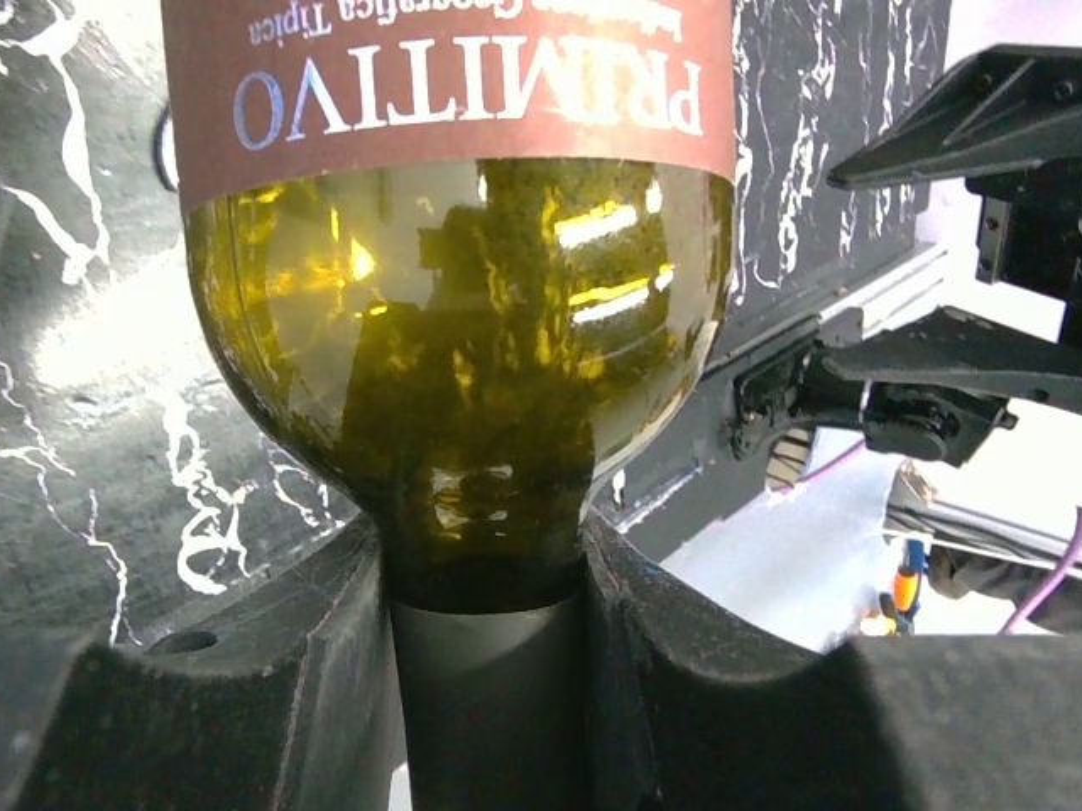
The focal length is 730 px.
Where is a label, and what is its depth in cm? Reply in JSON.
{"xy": [322, 85], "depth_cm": 6.8}
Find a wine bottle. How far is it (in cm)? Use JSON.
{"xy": [457, 156], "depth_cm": 6.9}
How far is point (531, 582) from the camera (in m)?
0.096
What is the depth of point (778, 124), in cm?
49.1
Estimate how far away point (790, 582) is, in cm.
70.3
